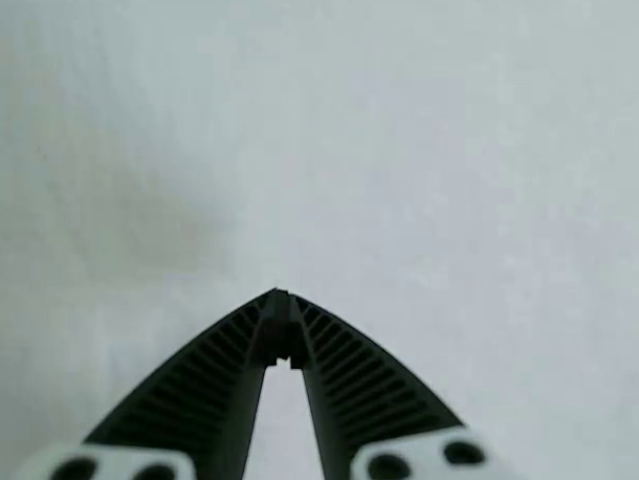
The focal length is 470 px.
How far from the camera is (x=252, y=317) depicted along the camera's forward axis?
0.395 ft

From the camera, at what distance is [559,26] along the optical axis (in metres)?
0.154

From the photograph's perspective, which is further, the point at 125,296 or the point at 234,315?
the point at 125,296

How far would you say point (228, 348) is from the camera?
0.105 meters

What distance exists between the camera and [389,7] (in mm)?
154

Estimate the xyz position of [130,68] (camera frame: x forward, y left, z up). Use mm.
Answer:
(159, 64, 58)

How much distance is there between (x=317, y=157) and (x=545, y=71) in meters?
0.079

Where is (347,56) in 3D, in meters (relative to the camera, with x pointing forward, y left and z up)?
(0.157, -0.009, 0.061)

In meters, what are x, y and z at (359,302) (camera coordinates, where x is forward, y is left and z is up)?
(0.169, -0.014, -0.022)

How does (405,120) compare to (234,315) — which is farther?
(405,120)

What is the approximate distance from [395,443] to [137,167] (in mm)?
129

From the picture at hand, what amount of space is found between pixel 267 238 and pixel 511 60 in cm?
10.0

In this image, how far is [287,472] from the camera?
0.180 meters

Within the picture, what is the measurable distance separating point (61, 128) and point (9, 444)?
0.123 metres

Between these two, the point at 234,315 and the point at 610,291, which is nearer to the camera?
the point at 234,315

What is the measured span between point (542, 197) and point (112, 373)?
6.53 inches

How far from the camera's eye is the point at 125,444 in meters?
0.078

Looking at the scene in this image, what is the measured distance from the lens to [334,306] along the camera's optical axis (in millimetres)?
170

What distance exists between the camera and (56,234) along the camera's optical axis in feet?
0.553

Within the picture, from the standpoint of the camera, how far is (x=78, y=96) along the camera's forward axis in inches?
6.35

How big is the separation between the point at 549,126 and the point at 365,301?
0.279ft
